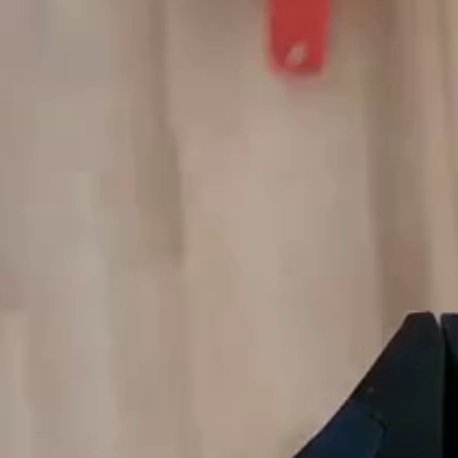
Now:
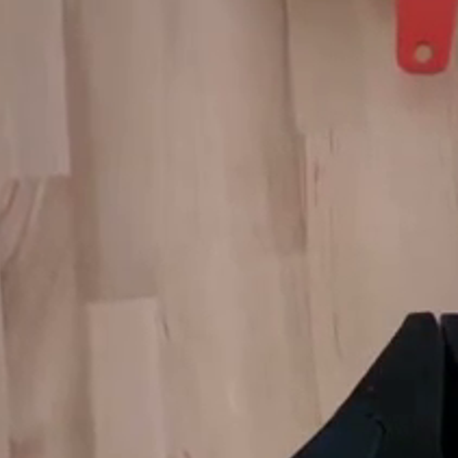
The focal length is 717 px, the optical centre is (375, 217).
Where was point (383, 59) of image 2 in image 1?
[257, 60]
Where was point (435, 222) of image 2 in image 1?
[317, 230]
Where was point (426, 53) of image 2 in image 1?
[300, 54]
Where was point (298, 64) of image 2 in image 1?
[173, 63]
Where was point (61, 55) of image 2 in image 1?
out of view
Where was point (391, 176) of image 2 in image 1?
[272, 182]
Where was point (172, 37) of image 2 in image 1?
[37, 34]
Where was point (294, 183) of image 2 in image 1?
[168, 189]
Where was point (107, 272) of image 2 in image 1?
out of view
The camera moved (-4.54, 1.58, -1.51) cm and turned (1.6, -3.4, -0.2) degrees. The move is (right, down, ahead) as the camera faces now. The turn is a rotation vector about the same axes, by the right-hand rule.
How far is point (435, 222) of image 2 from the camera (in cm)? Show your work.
Match in image 1: (317, 230)
Lens distortion: small
With the camera's turn undone = (317, 230) rotated by (-1.6, 3.4, 0.2) degrees = (360, 250)
Disparity in x = 360 - 435 = -75 px
Pixels from centre = 360 - 375 = -15 px
Depth = (focal length × move right - pixels from centre × move ahead) / disparity = (717 × (-4.54) - (-15) × (-1.51)) / (-75) = (-3255.18 - 22.65) / (-75) = -3277.83 / (-75) = 43.7 cm
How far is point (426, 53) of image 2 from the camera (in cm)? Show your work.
Match in image 1: (300, 54)
Lens distortion: small
With the camera's turn undone = (300, 54) rotated by (-1.6, 3.4, 0.2) degrees = (344, 75)
Disparity in x = 344 - 426 = -82 px
Pixels from centre = 344 - 375 = -31 px
Depth = (focal length × move right - pixels from centre × move ahead) / disparity = (717 × (-4.54) - (-31) × (-1.51)) / (-82) = (-3255.18 - 46.81) / (-82) = -3301.99 / (-82) = 40.3 cm
